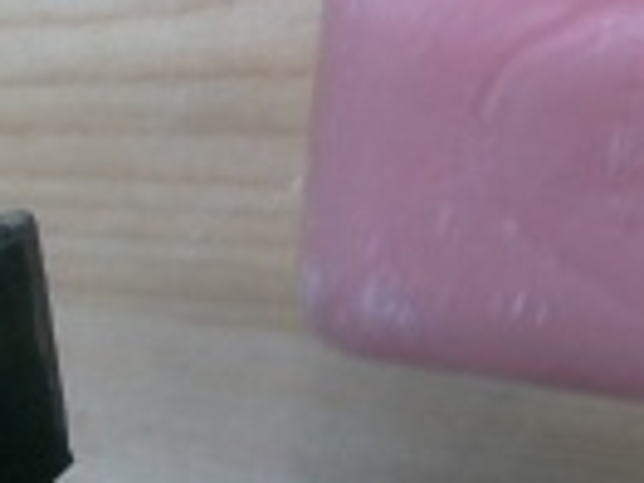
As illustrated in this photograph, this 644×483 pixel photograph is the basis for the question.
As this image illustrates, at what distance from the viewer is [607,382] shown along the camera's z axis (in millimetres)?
102

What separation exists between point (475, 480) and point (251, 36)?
0.206 ft

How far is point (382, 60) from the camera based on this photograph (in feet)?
0.332

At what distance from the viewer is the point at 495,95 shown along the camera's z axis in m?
0.099

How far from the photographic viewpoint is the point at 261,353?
141mm

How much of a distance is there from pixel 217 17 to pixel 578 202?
5.8 centimetres

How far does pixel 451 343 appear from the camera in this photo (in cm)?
10.4

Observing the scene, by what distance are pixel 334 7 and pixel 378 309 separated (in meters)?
0.030

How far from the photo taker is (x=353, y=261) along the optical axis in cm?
10.5

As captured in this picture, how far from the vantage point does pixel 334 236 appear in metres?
0.106

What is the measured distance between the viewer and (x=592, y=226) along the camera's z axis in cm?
9.8

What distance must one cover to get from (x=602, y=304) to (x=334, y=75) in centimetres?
3.4

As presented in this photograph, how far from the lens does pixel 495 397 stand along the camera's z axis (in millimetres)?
133

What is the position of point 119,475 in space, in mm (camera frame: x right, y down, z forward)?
(-26, 31, 148)

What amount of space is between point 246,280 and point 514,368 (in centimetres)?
4.6

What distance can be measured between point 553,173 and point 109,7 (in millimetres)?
67

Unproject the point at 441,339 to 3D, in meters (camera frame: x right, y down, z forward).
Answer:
(0.012, 0.010, 0.104)

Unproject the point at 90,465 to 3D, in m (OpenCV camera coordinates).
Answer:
(-0.030, 0.030, 0.149)
